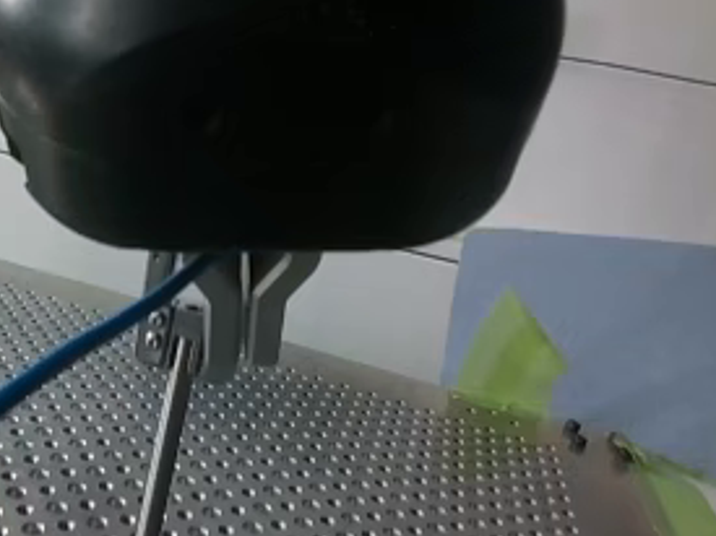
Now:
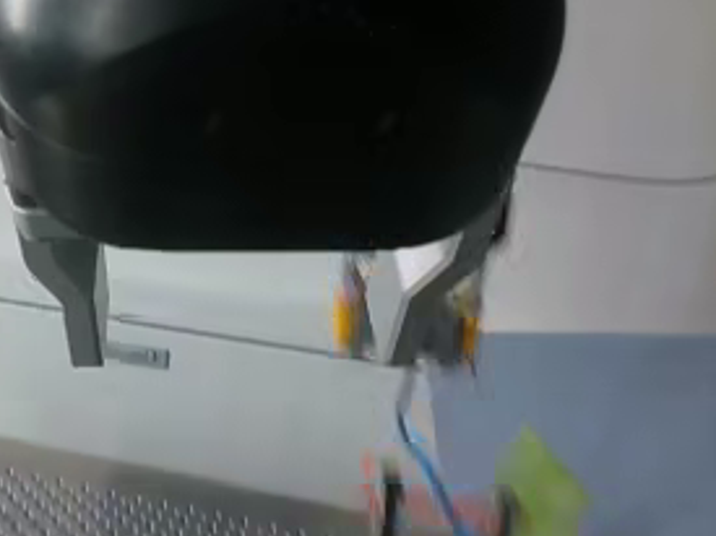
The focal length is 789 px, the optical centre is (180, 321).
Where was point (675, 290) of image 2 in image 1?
out of view
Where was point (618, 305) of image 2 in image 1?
[682, 217]
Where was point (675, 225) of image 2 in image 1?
out of view
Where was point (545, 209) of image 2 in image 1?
[616, 108]
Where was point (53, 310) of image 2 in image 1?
hidden
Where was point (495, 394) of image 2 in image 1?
[521, 284]
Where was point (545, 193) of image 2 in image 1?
[618, 91]
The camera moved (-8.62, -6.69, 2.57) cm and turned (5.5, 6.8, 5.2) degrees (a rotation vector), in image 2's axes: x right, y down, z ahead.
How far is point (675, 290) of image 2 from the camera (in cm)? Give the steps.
Match in image 1: out of view, so can't triangulate
Estimated depth: about 111.2 cm
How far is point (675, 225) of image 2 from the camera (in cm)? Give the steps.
Match in image 1: out of view, so can't triangulate
Estimated depth: about 109.8 cm
